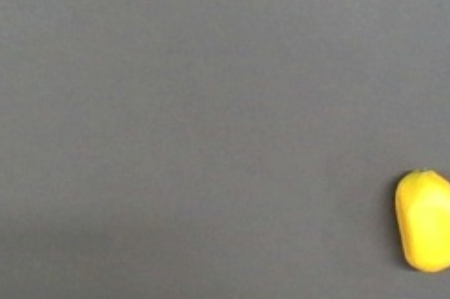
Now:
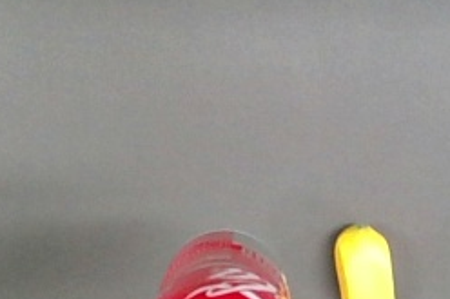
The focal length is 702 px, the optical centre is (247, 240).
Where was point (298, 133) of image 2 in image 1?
[353, 72]
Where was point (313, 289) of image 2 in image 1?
[371, 240]
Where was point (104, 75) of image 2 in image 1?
[149, 16]
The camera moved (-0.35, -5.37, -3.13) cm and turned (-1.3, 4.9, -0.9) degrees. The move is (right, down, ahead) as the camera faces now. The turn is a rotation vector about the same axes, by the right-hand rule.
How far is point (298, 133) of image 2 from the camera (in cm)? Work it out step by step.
Match in image 1: (353, 72)
Lens distortion: small
Without the rotation = (353, 72) rotated by (1.3, -4.9, 0.9) degrees = (295, 58)
Disparity in y = 58 − 133 = -75 px
Pixels from centre = 58 − 240 = -182 px
Depth = (focal length × move down − pixels from centre × move ahead) ÷ disparity = (702 × (-5.37) − (-182) × (-3.13)) ÷ (-75) = (-3769.74 − 569.66) ÷ (-75) = -4339.4 ÷ (-75) = 57.9 cm
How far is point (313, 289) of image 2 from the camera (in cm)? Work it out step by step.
Match in image 1: (371, 240)
Lens distortion: small
Without the rotation = (371, 240) rotated by (1.3, -4.9, 0.9) degrees = (310, 226)
Disparity in y = 226 − 289 = -63 px
Pixels from centre = 226 − 240 = -14 px
Depth = (focal length × move down − pixels from centre × move ahead) ÷ disparity = (702 × (-5.37) − (-14) × (-3.13)) ÷ (-63) = (-3769.74 − 43.82) ÷ (-63) = -3813.56 ÷ (-63) = 60.5 cm
